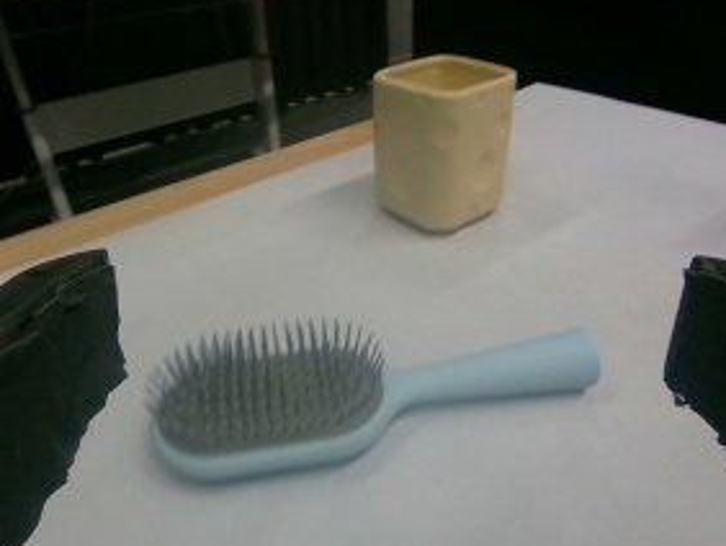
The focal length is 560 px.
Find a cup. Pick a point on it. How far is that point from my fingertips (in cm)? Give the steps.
Where the fingertips would meet: pixel (387, 290), depth ≈ 11.4 cm
Cup: pixel (438, 140), depth ≈ 38.4 cm
Forward = object depth − fingertip depth = 38.4 − 11.4 = 27.0 cm
Right of the fingertips ≈ 5.8 cm
Down from the fingertips ≈ -8.5 cm
Total distance = √(forward² + right² + down²) = √(27.0² + 5.8² + (-8.5)²) = 28.9 cm
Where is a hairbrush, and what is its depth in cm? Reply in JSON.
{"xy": [310, 395], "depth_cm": 26.4}
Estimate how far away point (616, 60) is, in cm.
93.2
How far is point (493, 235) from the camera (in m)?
0.428
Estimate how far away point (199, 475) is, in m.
0.254
